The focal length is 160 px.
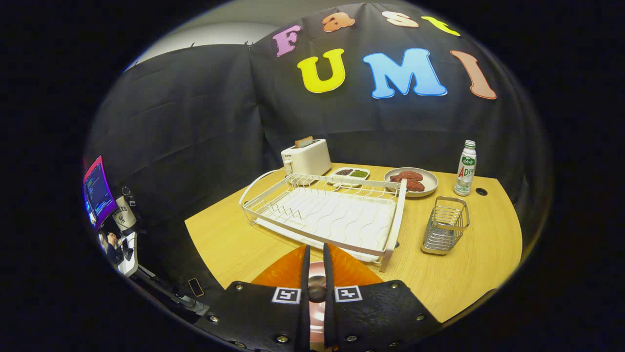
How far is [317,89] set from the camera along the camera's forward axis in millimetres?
734

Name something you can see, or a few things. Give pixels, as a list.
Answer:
- spoon (316, 289)

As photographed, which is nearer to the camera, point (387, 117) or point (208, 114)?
point (387, 117)

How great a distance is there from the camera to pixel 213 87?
650 mm

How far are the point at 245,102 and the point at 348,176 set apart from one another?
86.4 centimetres

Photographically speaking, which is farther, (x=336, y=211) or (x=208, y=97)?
(x=208, y=97)

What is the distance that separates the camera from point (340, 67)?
23.55 inches

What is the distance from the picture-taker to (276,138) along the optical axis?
1041 mm

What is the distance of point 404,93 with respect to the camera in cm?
50.5

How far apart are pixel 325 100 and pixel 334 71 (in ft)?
0.658

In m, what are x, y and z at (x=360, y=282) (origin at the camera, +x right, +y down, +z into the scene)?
(0.026, 0.070, 0.076)

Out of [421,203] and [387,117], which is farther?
[387,117]

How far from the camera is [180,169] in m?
0.666

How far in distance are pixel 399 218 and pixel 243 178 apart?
1.001m

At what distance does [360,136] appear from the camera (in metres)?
0.744

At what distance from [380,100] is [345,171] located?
1.364 feet

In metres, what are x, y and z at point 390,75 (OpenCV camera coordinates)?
(0.321, -0.539, 0.488)

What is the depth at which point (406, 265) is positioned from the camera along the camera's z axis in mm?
228
